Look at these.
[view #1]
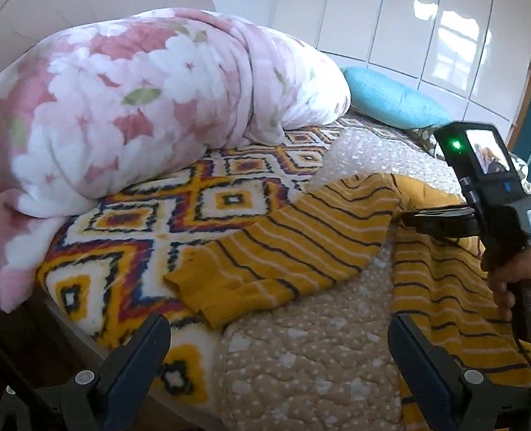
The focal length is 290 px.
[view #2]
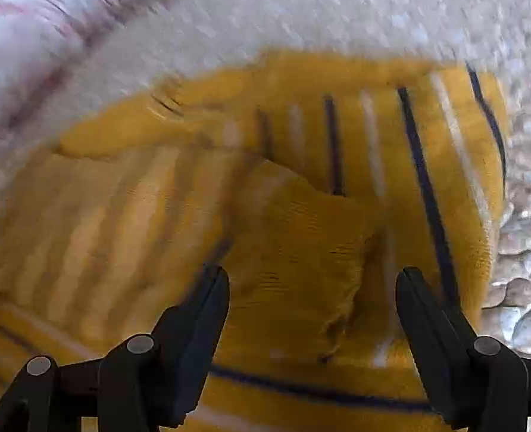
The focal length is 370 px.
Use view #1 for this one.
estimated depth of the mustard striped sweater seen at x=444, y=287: 26.3 centimeters
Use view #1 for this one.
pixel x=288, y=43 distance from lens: 51.3 centimeters
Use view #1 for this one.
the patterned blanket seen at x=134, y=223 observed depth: 31.4 centimeters
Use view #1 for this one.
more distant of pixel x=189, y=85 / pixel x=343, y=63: pixel x=343, y=63
